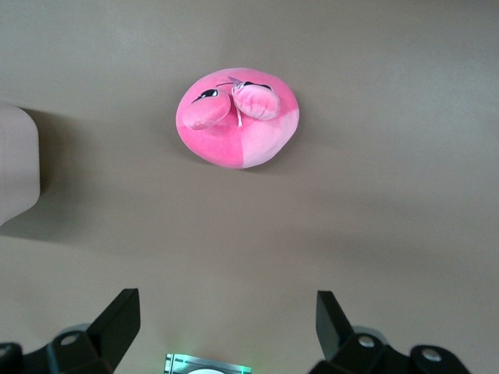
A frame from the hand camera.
Input: With the gripper opened to 0.2 m, will the pink plush toy fit between the fingers? Return a boolean.
Output: True
Input: How far is the pink plush toy from where the picture was taken? I need it in metres. Tell me briefly.
Output: Close to 0.375 m.
